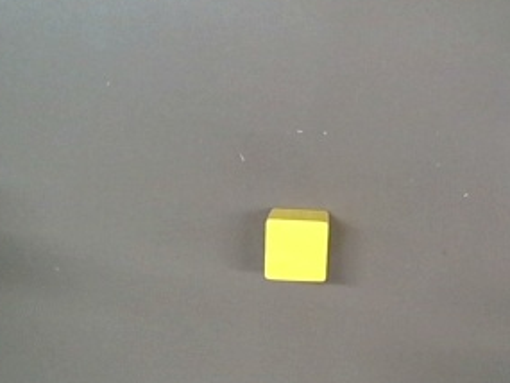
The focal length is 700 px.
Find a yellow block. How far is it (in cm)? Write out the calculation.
Pixel: (296, 231)
Endpoints: (297, 210), (297, 280)
Apparent size = 280 − 210 = 70 px
Physical size ≈ 5.7 cm
Distance = focal length × physical size / apparent size = 700 × 5.7 / 70 = 57.0 cm
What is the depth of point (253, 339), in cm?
61.6
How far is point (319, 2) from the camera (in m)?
0.573
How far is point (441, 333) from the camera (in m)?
0.611
